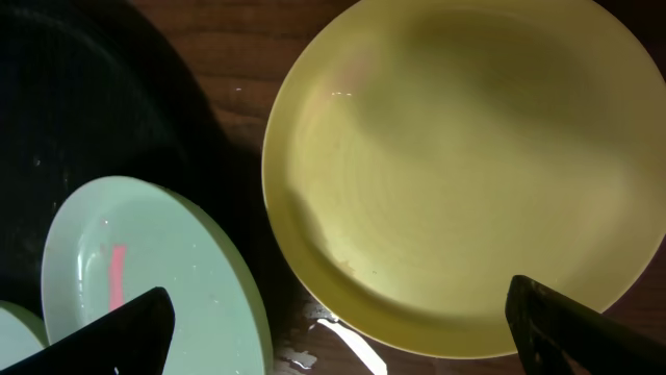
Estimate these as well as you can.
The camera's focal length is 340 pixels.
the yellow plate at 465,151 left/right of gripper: right
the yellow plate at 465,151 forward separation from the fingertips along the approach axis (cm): 9.3
